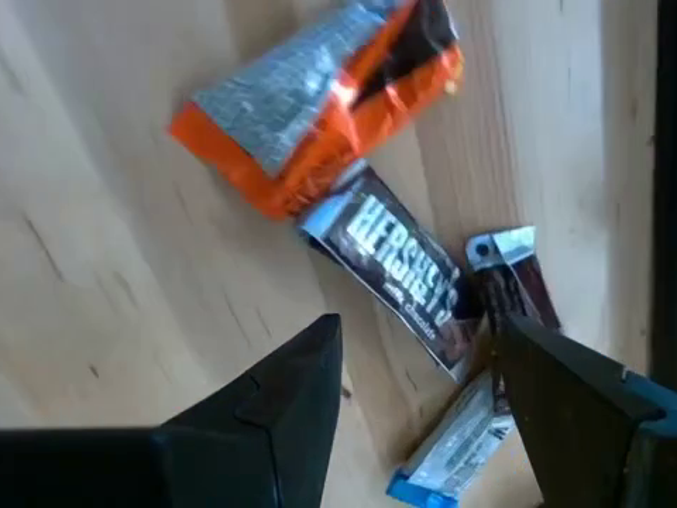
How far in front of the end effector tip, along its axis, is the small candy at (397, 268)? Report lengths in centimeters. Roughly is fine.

Roughly 3 centimetres ahead of the tips.

